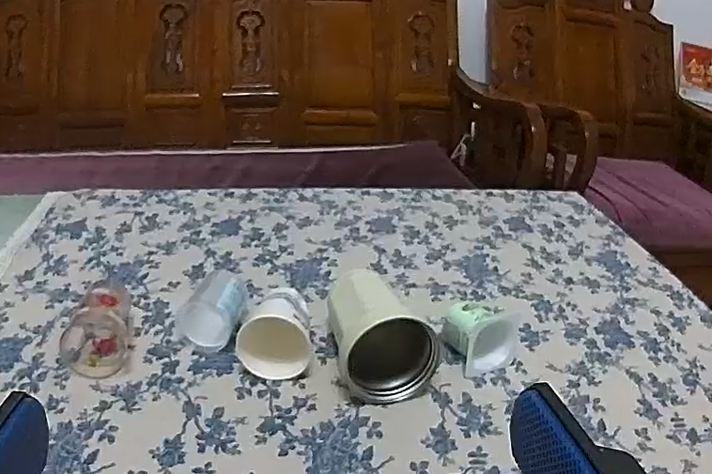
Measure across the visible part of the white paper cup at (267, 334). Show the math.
Physical span ≈ 6.9 cm
Edge pixels: (237, 334), (310, 334)
Span in pixels = 310 - 237 = 73 px
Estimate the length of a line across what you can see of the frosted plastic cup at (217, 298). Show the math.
Physical span ≈ 8.7 cm
Edge pixels: (194, 345), (231, 272)
Span in pixels = √((231 - 194)² + (345 - 272)²) = 82 px
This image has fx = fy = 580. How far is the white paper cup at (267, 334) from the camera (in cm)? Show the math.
Distance = focal length · physical span / span in pixels = 580 · 6.9 / 73 = 54.8 cm
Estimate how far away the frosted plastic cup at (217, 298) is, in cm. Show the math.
Distance = focal length · physical span / span in pixels = 580 · 8.7 / 82 = 61.5 cm
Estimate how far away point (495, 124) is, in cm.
126.8
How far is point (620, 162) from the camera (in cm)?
151.2
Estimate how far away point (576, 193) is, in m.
1.012
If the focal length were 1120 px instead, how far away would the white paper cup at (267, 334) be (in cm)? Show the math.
Distance = focal length · physical span / span in pixels = 1120 · 6.9 / 73 = 105.9 cm
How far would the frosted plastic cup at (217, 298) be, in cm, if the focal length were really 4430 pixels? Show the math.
Distance = focal length · physical span / span in pixels = 4430 · 8.7 / 82 = 470.0 cm
